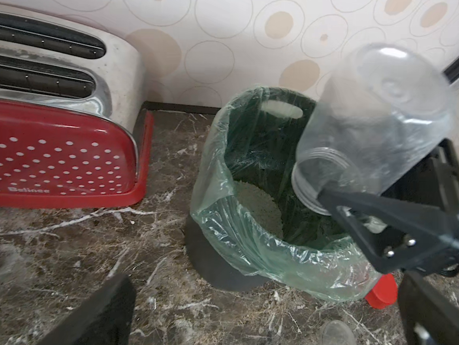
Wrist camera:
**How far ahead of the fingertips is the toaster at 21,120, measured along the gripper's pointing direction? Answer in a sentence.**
Along the gripper's pointing direction, the toaster at 21,120 lies ahead of the fingertips by 180 millimeters.

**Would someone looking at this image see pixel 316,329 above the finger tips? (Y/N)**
N.

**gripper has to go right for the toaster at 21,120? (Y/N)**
N.

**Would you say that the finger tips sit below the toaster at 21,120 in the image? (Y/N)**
Y.

